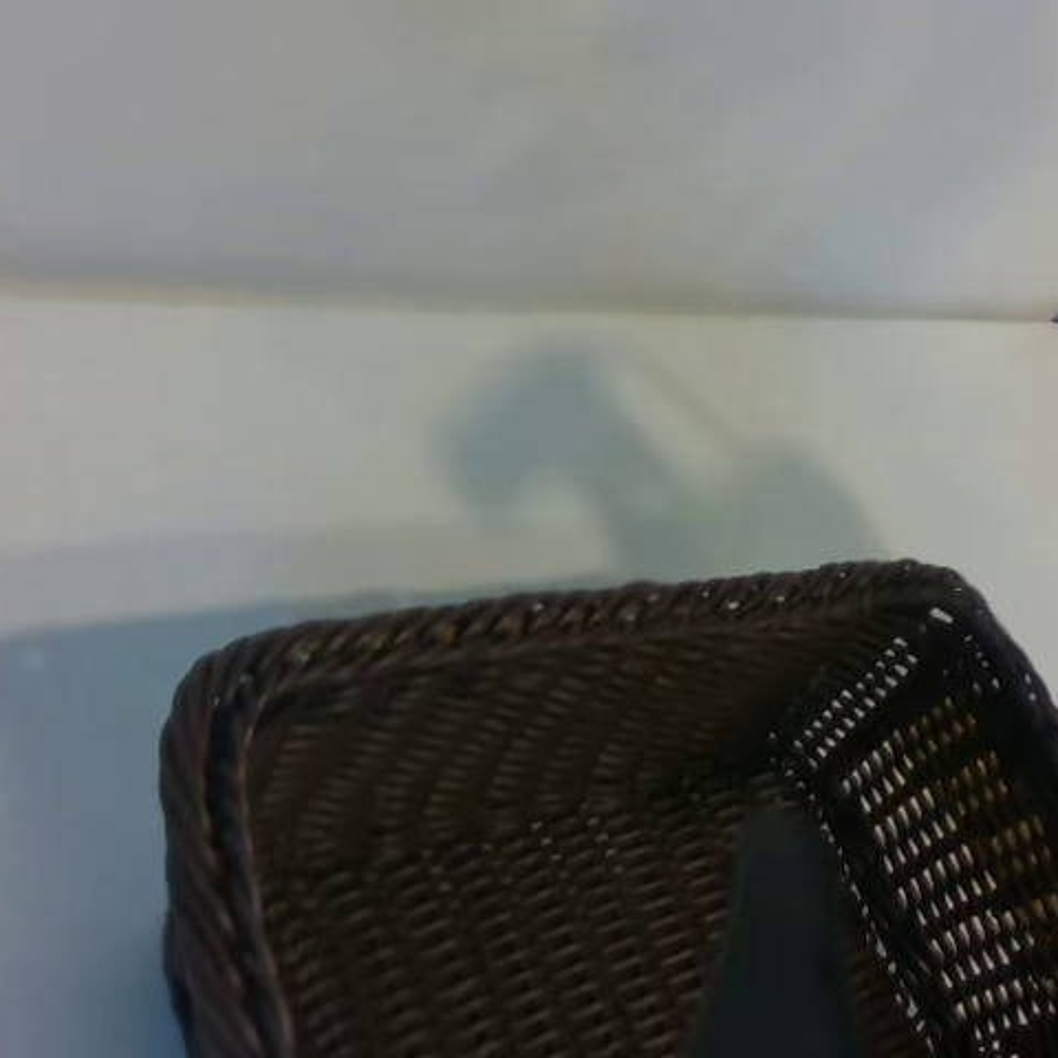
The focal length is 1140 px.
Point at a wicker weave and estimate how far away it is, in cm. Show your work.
Position in the image: (455, 825)
Endpoints: (697, 585), (697, 1015)
Size in pixels = 1015 - 585 = 430 px
Actual size ~ 12.6 cm
Distance from the camera = focal length * actual size / size in pixels = 1140 * 12.6 / 430 = 33.4 cm
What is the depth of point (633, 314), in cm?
50.1
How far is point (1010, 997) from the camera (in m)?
0.35
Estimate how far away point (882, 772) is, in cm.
37.7
